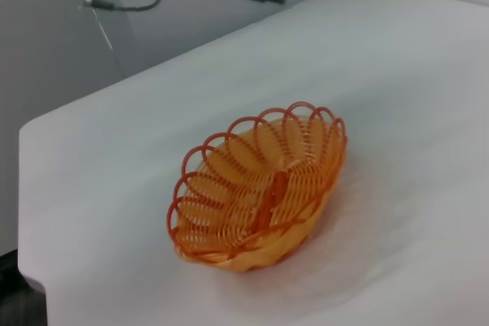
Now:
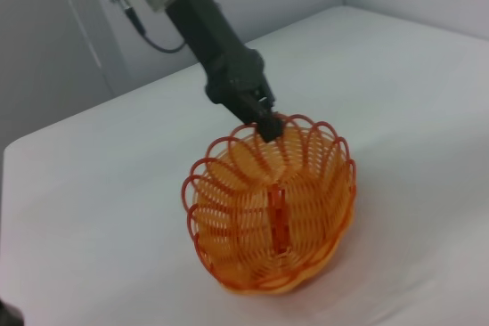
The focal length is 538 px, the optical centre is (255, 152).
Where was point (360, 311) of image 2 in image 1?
[379, 278]
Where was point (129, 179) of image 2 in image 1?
[144, 156]
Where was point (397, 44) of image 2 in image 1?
[413, 18]
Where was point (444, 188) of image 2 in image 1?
[463, 157]
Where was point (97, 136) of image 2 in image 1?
[111, 116]
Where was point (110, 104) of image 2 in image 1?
[123, 84]
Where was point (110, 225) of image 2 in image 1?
[127, 201]
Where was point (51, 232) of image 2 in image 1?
[68, 209]
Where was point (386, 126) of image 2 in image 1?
[402, 97]
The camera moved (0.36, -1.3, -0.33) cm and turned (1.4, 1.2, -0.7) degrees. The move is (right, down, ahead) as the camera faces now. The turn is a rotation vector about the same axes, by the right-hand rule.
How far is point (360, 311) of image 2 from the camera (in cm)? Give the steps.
Same point in image 1: (379, 278)
Lens distortion: small
Corrected for the turn = (379, 278) rotated by (-1.4, -1.2, 0.7) degrees = (366, 293)
Parallax in y = 293 - 311 = -18 px
Pixels from centre = 293 - 152 = 141 px
Depth = (focal length × move down - pixels from centre × move ahead) / parallax = (538 × (-1.3) - 141 × (-0.33)) / (-18) = (-699.4 - (-46.53)) / (-18) = -652.87 / (-18) = 36.3 cm
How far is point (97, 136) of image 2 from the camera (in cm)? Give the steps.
Same point in image 1: (111, 116)
Lens distortion: small
Corrected for the turn = (111, 116) rotated by (-1.4, -1.2, 0.7) degrees = (99, 127)
Parallax in y = 127 - 136 = -9 px, too small to triangulate
Depth ≈ 74.9 cm
